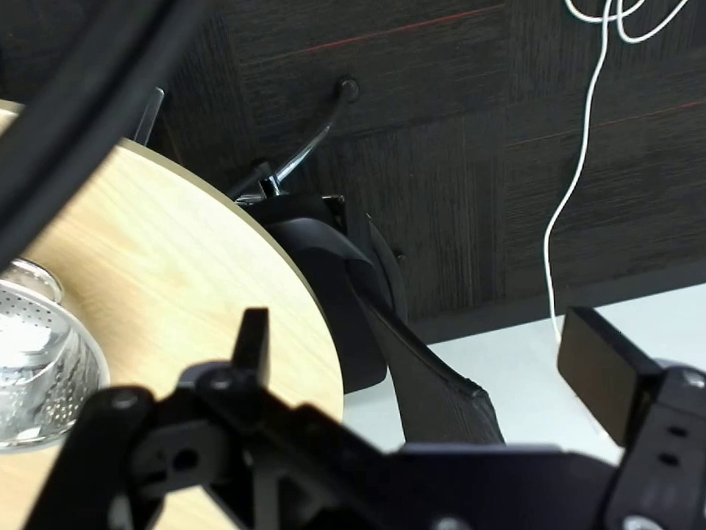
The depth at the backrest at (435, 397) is 55.5 cm.
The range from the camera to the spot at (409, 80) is 127.0 cm.
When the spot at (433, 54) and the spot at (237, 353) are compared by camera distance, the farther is the spot at (433, 54).
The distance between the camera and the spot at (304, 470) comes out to 8.3 cm.
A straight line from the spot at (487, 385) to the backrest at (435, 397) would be 95.4 cm long.
